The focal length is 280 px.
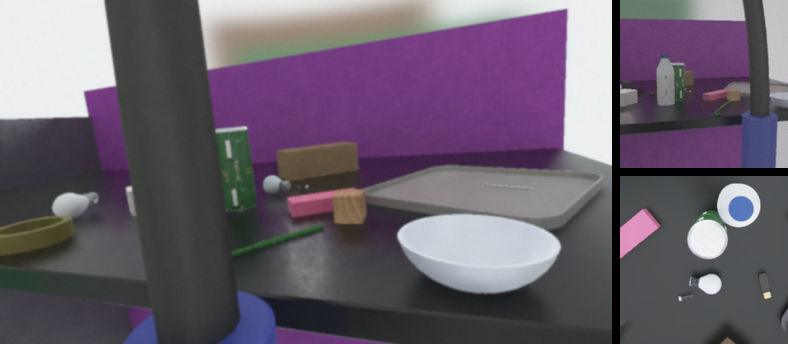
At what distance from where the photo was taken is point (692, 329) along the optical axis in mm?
553

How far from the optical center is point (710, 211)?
1.519 ft

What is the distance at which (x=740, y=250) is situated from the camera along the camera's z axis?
50.5cm

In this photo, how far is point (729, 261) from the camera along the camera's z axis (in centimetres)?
51.2

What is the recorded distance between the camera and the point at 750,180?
0.471m

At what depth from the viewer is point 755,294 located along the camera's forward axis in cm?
52.6

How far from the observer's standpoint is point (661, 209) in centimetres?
49.5
